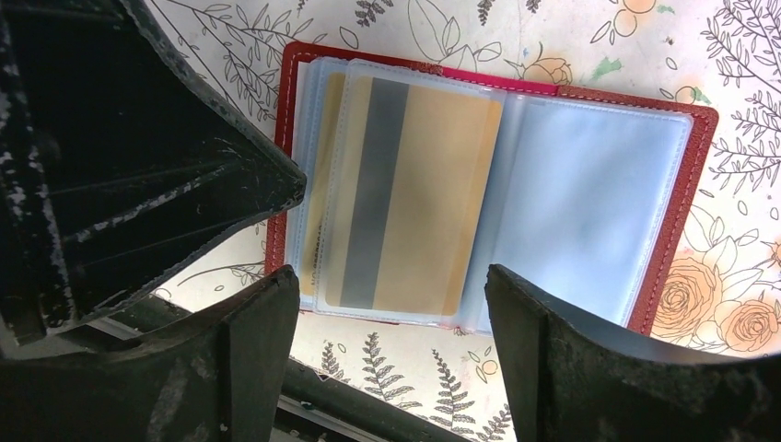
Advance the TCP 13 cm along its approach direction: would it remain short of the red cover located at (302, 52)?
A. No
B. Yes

A.

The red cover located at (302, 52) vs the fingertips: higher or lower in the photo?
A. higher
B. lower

A.

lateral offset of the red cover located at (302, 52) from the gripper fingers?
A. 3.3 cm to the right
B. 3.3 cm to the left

B.

